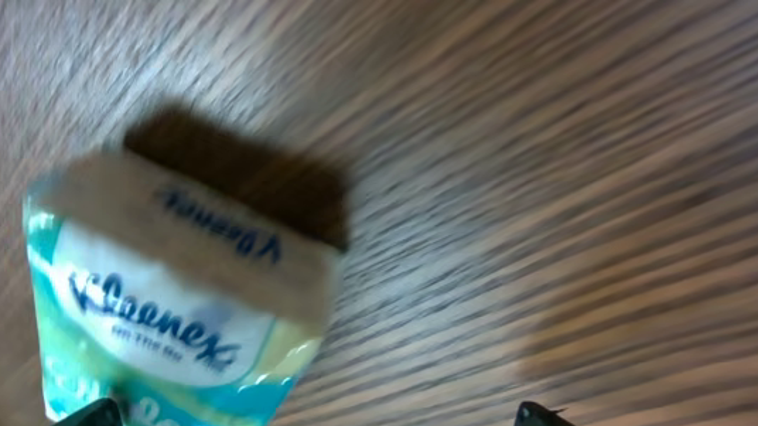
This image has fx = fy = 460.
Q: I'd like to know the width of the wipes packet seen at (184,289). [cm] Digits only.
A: 4.7
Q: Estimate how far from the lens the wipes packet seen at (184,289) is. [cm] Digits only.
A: 6.8
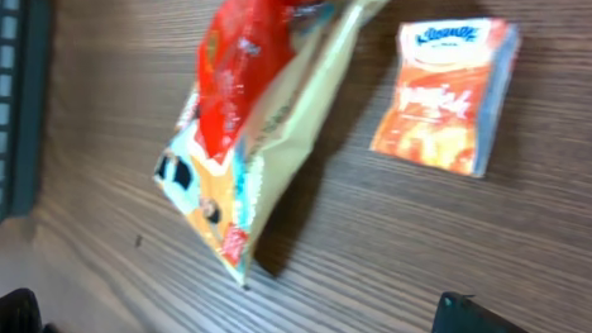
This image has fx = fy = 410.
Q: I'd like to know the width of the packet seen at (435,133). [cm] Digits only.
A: 5.0
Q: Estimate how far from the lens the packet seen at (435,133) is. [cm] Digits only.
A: 19.9
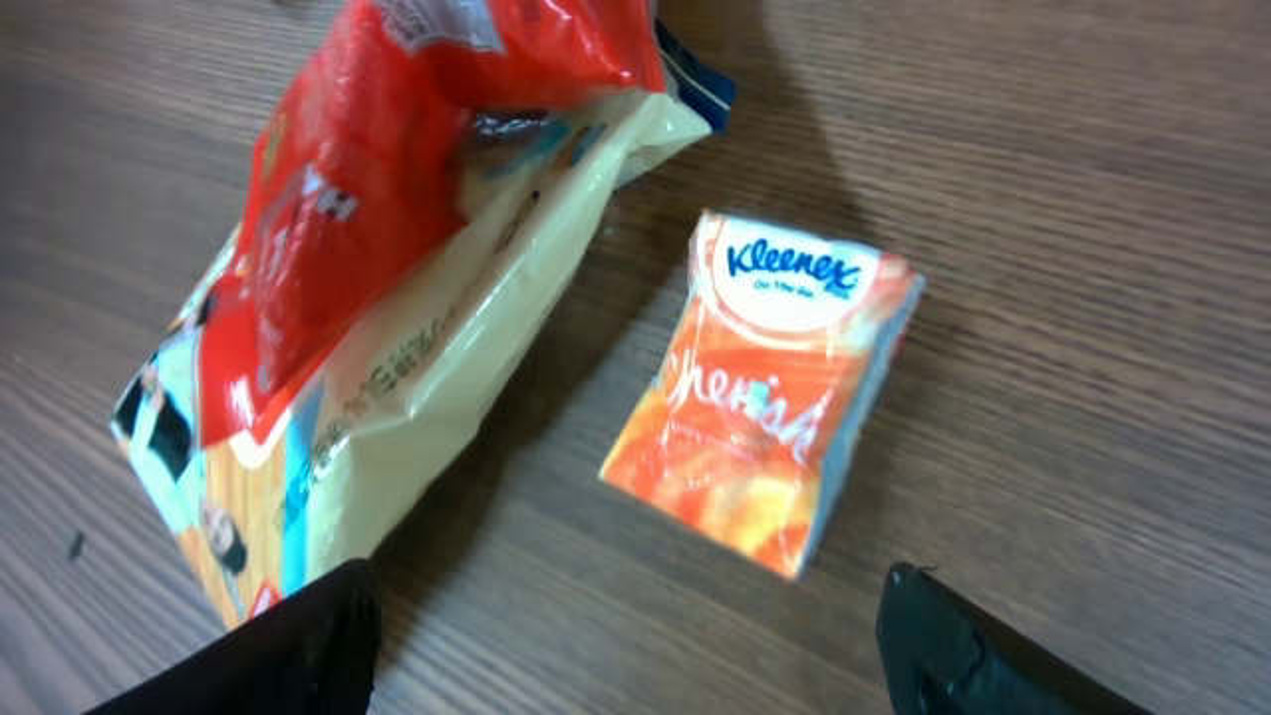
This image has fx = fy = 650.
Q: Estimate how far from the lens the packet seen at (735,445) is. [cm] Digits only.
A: 14.1
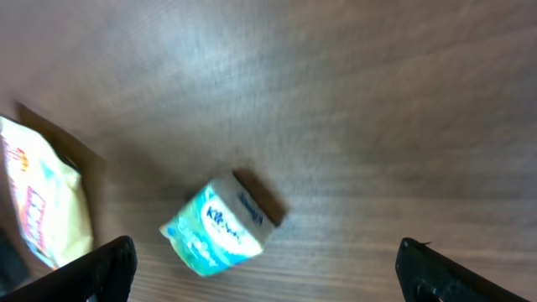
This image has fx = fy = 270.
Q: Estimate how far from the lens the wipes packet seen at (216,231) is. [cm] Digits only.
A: 16.4
